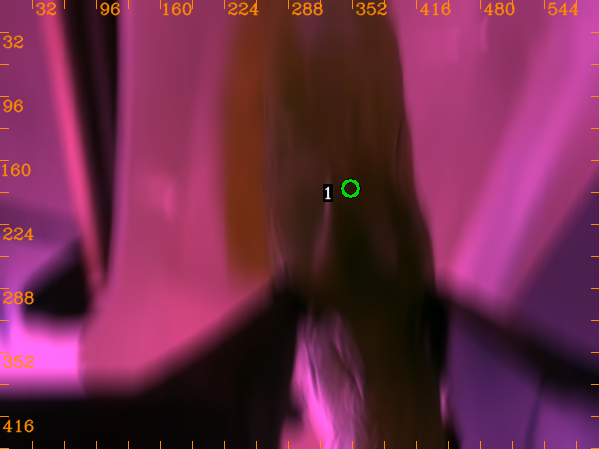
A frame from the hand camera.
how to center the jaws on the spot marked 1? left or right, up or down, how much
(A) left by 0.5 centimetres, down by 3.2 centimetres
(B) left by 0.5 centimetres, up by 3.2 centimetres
B
